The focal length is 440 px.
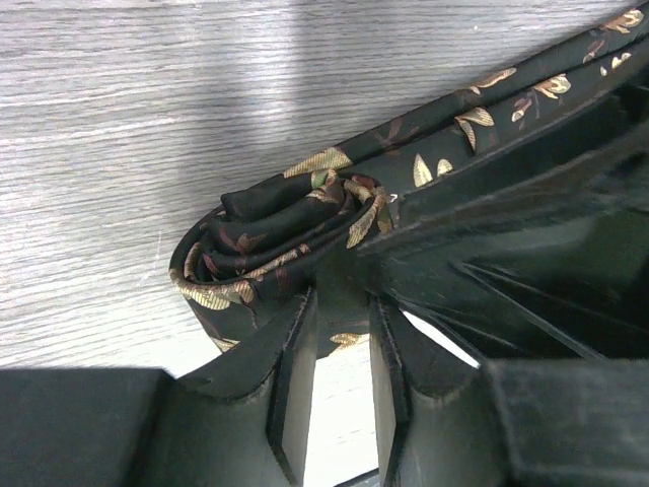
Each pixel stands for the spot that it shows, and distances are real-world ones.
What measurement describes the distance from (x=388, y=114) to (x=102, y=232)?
11.9cm

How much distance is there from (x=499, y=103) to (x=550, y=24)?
0.150 ft

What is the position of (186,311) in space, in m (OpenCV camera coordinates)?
(-0.057, 0.028, 0.185)

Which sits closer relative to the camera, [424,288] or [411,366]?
[411,366]

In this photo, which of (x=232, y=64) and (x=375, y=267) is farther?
(x=232, y=64)

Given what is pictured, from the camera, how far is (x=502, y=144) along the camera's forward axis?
0.389 feet

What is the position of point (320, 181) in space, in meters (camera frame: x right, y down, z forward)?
(-0.001, -0.024, 0.169)

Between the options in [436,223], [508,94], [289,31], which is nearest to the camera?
[436,223]

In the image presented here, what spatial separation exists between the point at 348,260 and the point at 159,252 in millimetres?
79

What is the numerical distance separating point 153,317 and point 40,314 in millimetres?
38

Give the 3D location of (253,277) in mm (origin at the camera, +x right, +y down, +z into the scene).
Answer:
(-21, 10, 132)

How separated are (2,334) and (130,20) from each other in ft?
0.386

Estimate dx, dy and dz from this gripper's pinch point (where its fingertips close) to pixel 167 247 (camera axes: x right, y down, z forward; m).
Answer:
(-0.066, -0.017, 0.022)

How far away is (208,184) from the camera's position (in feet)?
0.548

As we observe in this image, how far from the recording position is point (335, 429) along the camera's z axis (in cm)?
24.8

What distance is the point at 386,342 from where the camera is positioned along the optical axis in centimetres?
9.4

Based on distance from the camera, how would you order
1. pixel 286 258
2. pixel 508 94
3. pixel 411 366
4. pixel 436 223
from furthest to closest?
pixel 508 94, pixel 286 258, pixel 436 223, pixel 411 366

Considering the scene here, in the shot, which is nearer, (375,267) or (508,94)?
(375,267)

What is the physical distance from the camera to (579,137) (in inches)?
4.04

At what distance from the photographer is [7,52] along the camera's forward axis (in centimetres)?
13.1

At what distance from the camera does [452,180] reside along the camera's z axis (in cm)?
12.6

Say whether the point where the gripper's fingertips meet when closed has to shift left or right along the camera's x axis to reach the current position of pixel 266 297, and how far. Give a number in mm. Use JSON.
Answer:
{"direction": "left", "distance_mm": 24}

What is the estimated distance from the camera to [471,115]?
185mm

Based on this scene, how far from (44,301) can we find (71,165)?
5.2cm

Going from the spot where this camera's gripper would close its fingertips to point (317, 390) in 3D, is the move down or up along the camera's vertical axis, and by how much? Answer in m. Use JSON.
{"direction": "down", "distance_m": 0.058}

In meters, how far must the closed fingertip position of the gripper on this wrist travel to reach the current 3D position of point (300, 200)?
0.037

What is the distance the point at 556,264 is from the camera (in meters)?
0.091
